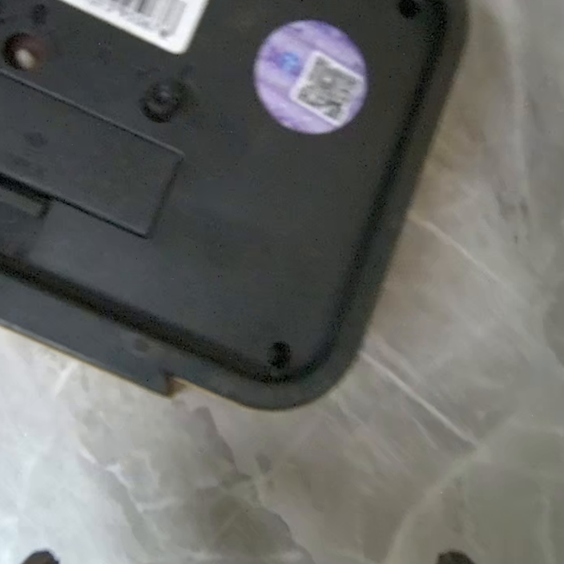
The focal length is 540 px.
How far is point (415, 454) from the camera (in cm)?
14.4
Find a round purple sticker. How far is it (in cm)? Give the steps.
Position in the image: (308, 70)
Edges: (310, 21), (310, 133)
Size in the image = 133 - 21 = 112 px
Physical size ≈ 2.3 cm
Distance = focal length · physical size / size in the image = 540 · 2.3 / 112 = 11.1 cm
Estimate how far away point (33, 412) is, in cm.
13.6
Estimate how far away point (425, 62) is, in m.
0.116
